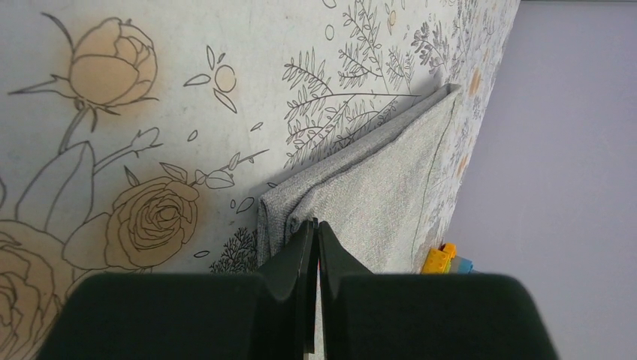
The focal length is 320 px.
Is the gripper going to be short of the grey cloth seen at (361,190) even after moving 8 cm in the direction it points?
A. Yes B. No
Answer:
B
What's the sideways correction so the jaws line up with the grey cloth seen at (361,190)?
A. 2.6 cm right B. 2.6 cm left
Answer:
A
